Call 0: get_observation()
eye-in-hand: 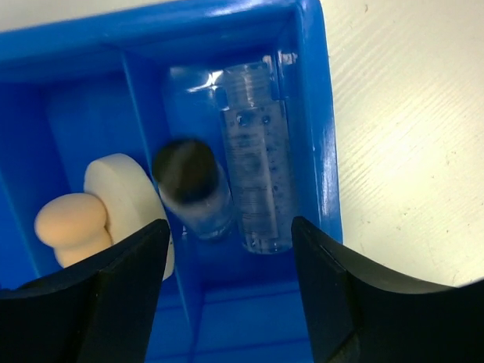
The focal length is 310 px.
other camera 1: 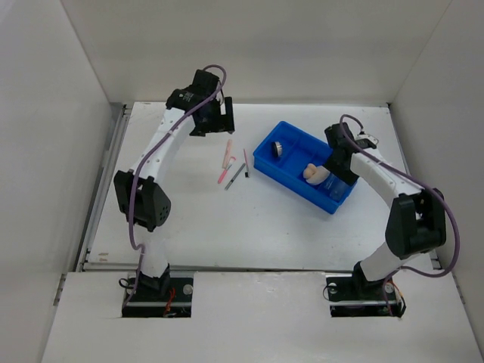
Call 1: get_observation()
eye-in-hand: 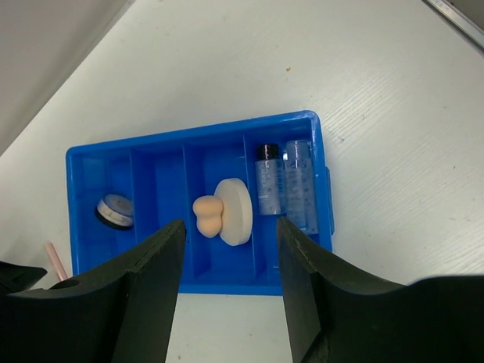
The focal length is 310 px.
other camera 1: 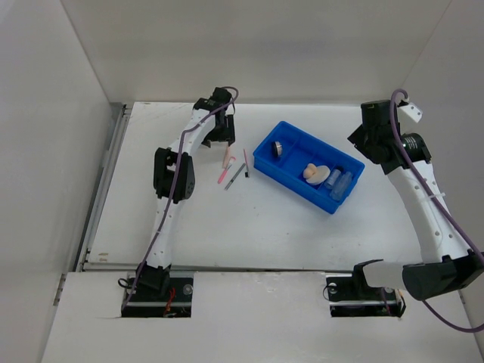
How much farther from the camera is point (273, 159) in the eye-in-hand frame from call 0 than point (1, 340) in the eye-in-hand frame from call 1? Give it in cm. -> 14.2
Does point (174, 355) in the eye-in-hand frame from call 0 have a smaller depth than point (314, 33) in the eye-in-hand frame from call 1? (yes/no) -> Yes.
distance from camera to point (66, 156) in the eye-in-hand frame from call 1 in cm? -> 42.4
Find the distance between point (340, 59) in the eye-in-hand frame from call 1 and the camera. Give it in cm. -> 40.2
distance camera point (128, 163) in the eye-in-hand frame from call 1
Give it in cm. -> 48.5
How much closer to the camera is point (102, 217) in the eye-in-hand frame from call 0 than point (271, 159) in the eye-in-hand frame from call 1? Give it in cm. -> 19.9
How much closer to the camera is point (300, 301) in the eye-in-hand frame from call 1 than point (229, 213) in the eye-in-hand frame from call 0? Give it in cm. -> 10.5
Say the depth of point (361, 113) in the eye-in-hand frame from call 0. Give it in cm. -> 21.6
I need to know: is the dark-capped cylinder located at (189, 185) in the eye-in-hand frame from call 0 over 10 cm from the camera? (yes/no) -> Yes.
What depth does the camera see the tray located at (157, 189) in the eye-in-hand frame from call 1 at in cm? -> 47.2
